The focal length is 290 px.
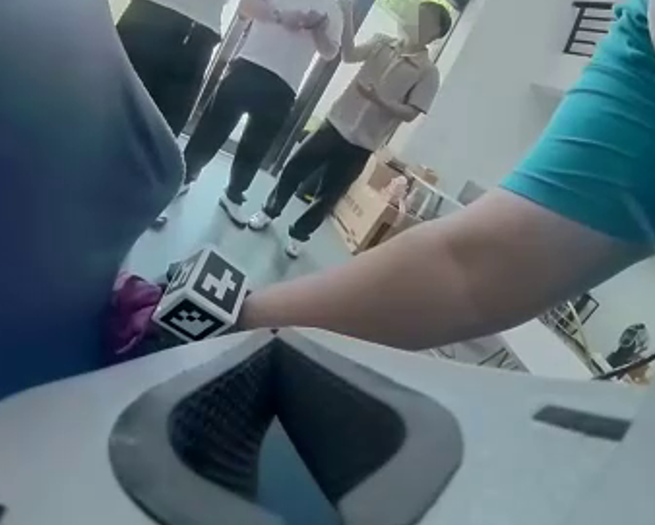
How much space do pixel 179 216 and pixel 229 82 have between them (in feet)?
2.435

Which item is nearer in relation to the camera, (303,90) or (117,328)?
(117,328)

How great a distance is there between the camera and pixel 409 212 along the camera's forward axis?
2387 millimetres

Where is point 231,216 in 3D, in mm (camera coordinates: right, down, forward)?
(-560, -261, 1640)

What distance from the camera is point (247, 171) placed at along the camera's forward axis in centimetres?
152.9

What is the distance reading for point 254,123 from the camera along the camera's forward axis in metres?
1.335

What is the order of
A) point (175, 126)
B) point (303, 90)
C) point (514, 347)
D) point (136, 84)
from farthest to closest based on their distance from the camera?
point (303, 90) → point (175, 126) → point (514, 347) → point (136, 84)

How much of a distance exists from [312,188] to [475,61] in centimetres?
210.1

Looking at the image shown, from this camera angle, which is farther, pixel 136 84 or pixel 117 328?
pixel 117 328

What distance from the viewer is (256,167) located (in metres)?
1.535

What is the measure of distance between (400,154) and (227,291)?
2.833 m

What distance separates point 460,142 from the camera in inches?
113.31

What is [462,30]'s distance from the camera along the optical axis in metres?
2.255

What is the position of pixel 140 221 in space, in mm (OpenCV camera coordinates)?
(-215, -39, 294)

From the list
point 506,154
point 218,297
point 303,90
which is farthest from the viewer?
point 506,154

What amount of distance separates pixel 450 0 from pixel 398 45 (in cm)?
193.2

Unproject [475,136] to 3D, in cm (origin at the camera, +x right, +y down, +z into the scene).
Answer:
(165.8, -126.9, 289.1)

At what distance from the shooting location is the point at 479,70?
2.449 m

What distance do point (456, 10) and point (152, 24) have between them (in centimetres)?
312.1

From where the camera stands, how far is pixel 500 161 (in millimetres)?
3197

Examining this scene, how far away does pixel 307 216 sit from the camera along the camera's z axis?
175.2 centimetres

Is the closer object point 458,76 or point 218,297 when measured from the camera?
point 218,297

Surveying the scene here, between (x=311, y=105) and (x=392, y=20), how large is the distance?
1.193 meters
